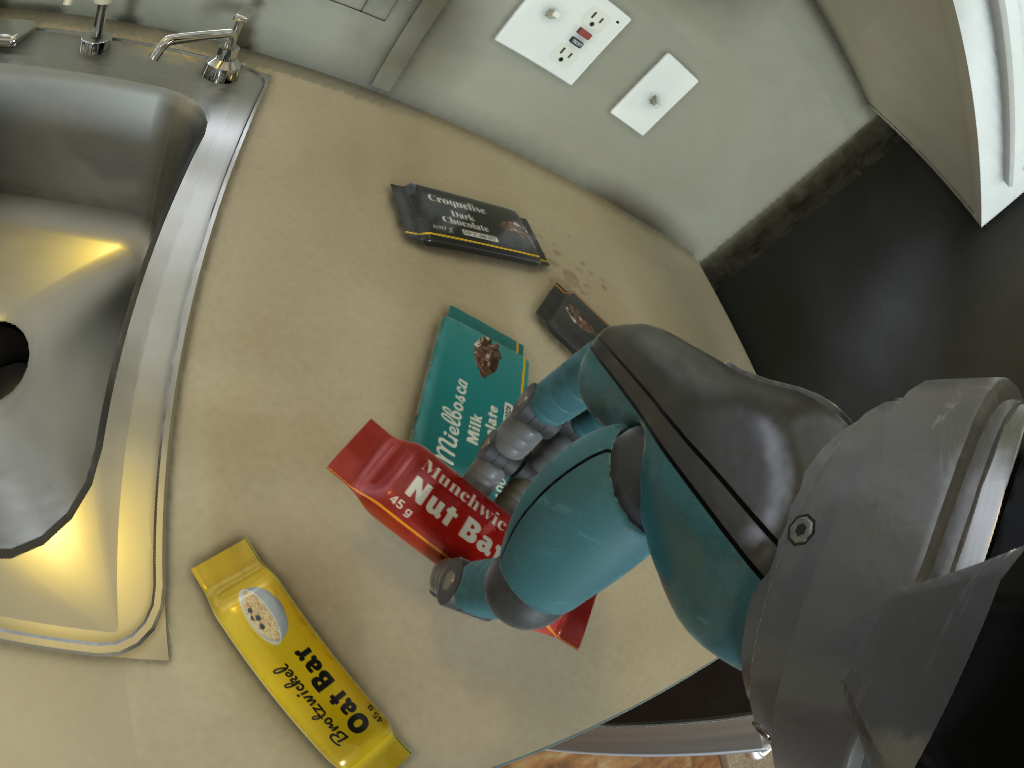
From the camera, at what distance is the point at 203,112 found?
0.29 metres

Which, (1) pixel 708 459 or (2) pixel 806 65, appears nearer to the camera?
(1) pixel 708 459

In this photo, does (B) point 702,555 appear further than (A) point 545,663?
No

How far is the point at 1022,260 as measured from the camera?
383mm

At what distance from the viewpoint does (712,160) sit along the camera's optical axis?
66.4 centimetres

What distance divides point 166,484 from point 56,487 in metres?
0.21

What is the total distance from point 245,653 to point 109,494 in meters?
0.09

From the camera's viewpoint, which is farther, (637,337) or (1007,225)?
(1007,225)

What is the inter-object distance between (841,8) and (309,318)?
69.2 cm

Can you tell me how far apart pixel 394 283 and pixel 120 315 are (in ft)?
0.92

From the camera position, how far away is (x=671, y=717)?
750mm

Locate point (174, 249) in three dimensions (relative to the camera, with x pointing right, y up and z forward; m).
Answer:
(-0.206, 0.082, 0.231)

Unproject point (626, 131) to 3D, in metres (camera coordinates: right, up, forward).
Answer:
(0.163, 0.359, 0.597)

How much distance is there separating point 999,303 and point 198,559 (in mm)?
902

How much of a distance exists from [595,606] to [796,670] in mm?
281

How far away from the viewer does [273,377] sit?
0.24m

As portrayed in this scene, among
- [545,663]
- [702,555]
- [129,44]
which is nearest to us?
[702,555]

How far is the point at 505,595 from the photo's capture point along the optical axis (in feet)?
0.34

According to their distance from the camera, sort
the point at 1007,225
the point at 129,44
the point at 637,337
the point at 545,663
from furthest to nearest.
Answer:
the point at 1007,225 → the point at 129,44 → the point at 545,663 → the point at 637,337

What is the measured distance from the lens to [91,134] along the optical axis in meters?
0.27

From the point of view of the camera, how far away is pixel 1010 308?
404 millimetres

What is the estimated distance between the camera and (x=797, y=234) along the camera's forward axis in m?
0.71

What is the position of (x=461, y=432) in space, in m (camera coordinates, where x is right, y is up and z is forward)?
(-0.031, -0.029, 0.285)
